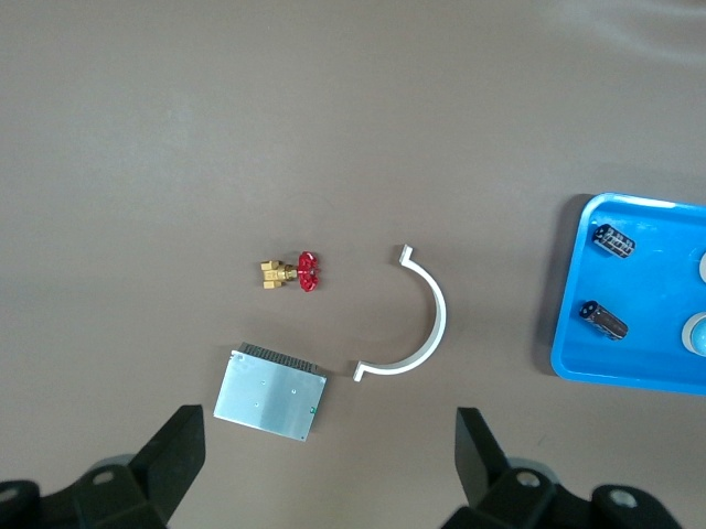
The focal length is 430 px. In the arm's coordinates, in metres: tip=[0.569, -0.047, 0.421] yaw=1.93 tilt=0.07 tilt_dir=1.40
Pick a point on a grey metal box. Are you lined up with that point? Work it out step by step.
Grey metal box: at (270, 390)
Going straight down, the gripper lands at: (331, 277)
Error right in the image ≈ -0.085 m
Error up in the image ≈ -0.144 m
Image right, in the arm's axes = (cos(yaw), sin(yaw)) = (cos(1.93), sin(1.93)) = (-0.352, 0.936)
Image up, in the arm's axes = (-sin(yaw), cos(yaw)) = (-0.936, -0.352)
Move = error right * image right + error up * image up = -0.085 * (-0.352, 0.936) + (-0.144) * (-0.936, -0.352) = (0.165, -0.029) m
Goal = tip + move = (0.569, -0.047) + (0.165, -0.029) = (0.734, -0.076) m
Distance to move = sqrt(0.165^2 + (-0.029)^2) = 0.168 m
Lined up (within 0.02 m)? 0.168 >= 0.02, so no
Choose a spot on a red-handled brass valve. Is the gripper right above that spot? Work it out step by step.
Red-handled brass valve: at (278, 272)
Going straight down, the gripper lands at: (331, 277)
Error right in the image ≈ -0.069 m
Error up in the image ≈ 0.012 m
Image right, in the arm's axes = (cos(yaw), sin(yaw)) = (cos(1.93), sin(1.93)) = (-0.352, 0.936)
Image up, in the arm's axes = (-sin(yaw), cos(yaw)) = (-0.936, -0.352)
Move = error right * image right + error up * image up = -0.069 * (-0.352, 0.936) + 0.012 * (-0.936, -0.352) = (0.013, -0.069) m
Goal = tip + move = (0.569, -0.047) + (0.013, -0.069) = (0.582, -0.116) m
Distance to move = sqrt(0.013^2 + (-0.069)^2) = 0.070 m
Lined up (within 0.02 m)? 0.070 >= 0.02, so no
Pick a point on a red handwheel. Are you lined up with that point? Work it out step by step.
Red handwheel: at (307, 270)
Going straight down, the gripper lands at: (331, 277)
Error right in the image ≈ -0.031 m
Error up in the image ≈ 0.017 m
Image right, in the arm's axes = (cos(yaw), sin(yaw)) = (cos(1.93), sin(1.93)) = (-0.352, 0.936)
Image up, in the arm's axes = (-sin(yaw), cos(yaw)) = (-0.936, -0.352)
Move = error right * image right + error up * image up = -0.031 * (-0.352, 0.936) + 0.017 * (-0.936, -0.352) = (-0.005, -0.035) m
Goal = tip + move = (0.569, -0.047) + (-0.005, -0.035) = (0.564, -0.082) m
Distance to move = sqrt((-0.005)^2 + (-0.035)^2) = 0.035 m
Lined up (within 0.02 m)? 0.035 >= 0.02, so no
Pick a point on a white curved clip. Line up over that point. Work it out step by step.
White curved clip: at (417, 358)
Going straight down, the gripper lands at: (331, 277)
Error right in the image ≈ 0.114 m
Error up in the image ≈ -0.113 m
Image right, in the arm's axes = (cos(yaw), sin(yaw)) = (cos(1.93), sin(1.93)) = (-0.352, 0.936)
Image up, in the arm's axes = (-sin(yaw), cos(yaw)) = (-0.936, -0.352)
Move = error right * image right + error up * image up = 0.114 * (-0.352, 0.936) + (-0.113) * (-0.936, -0.352) = (0.066, 0.146) m
Goal = tip + move = (0.569, -0.047) + (0.066, 0.146) = (0.635, 0.099) m
Distance to move = sqrt(0.066^2 + 0.146^2) = 0.160 m
Already lined up (within 0.02 m)? 0.160 >= 0.02, so no
